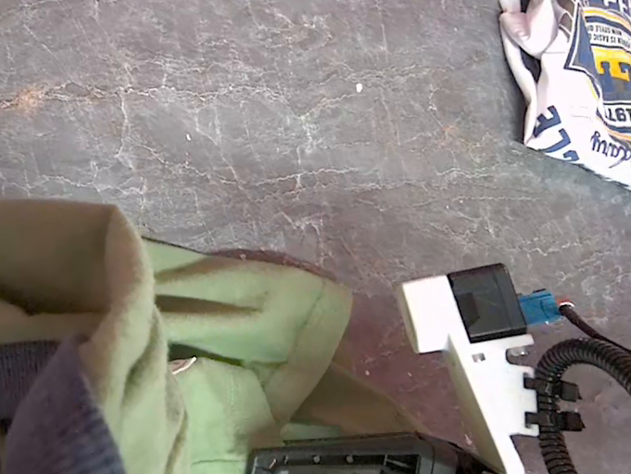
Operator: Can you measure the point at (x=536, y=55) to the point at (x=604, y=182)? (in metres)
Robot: Around 0.142 metres, point to point.
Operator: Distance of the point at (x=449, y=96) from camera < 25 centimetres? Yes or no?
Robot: no
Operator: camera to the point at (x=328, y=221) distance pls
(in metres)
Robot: It's 0.466 metres away.
